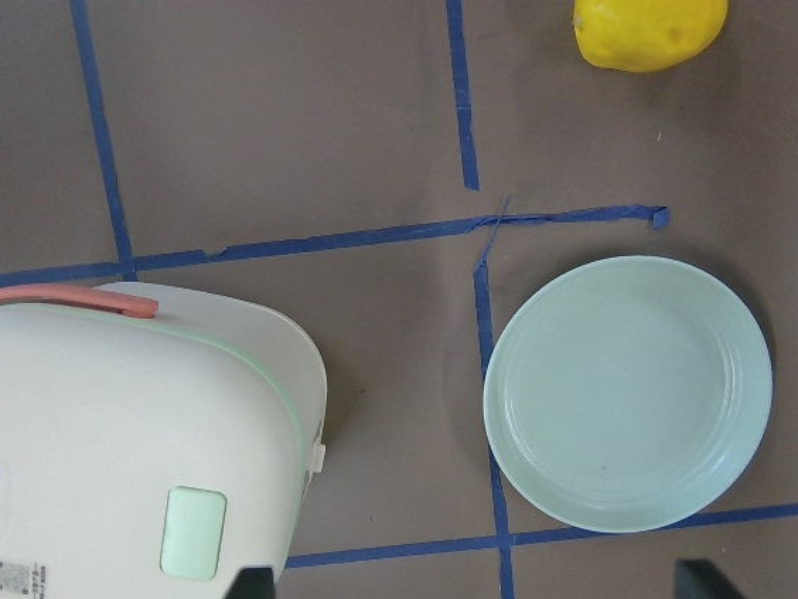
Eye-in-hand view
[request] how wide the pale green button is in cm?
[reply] 2.5 cm.
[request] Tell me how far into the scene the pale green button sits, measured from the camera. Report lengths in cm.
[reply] 29.6 cm.
